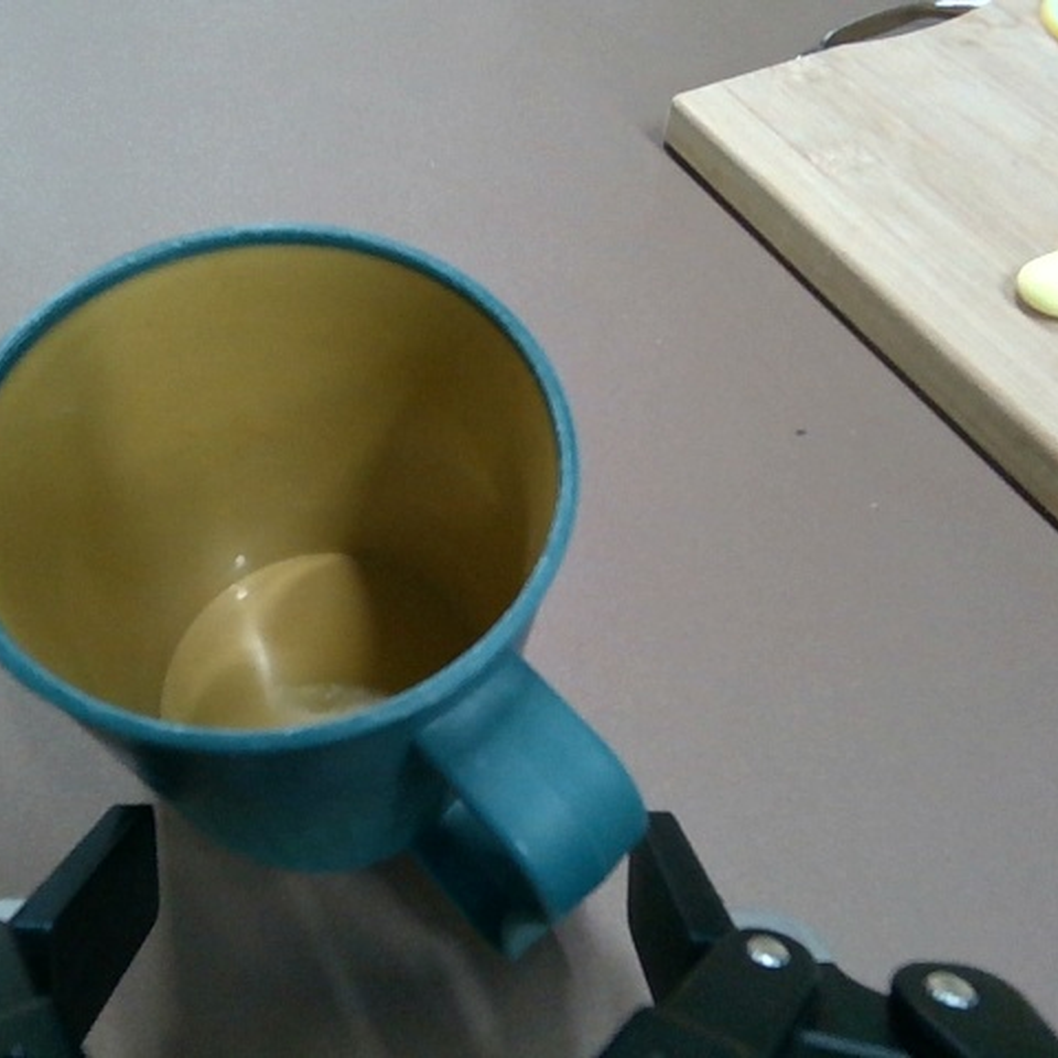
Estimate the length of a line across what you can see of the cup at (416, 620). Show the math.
Physical size ≈ 10.4 cm
Edge pixels: (38, 312), (639, 802)
Apparent size = √((639 − 38)² + (802 − 312)²) = 775 px
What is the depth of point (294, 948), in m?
0.168
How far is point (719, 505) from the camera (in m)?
0.226
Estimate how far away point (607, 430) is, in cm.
23.8
